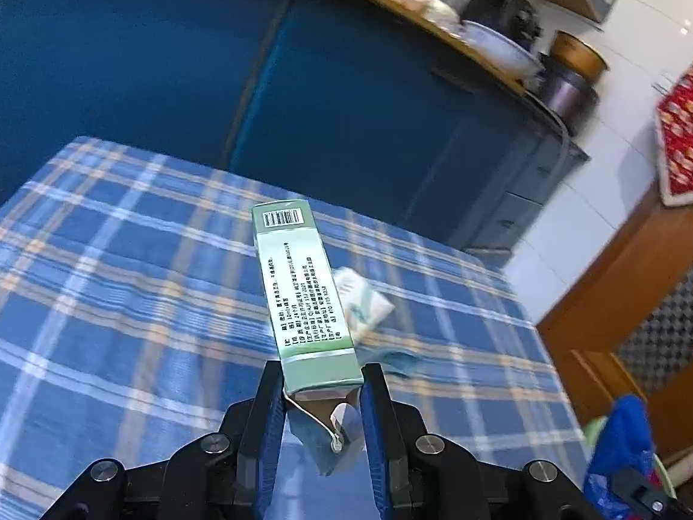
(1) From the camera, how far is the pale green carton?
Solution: 11.2 cm
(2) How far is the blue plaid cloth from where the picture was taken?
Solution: 19.9 cm
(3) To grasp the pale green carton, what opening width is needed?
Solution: 2.4 cm
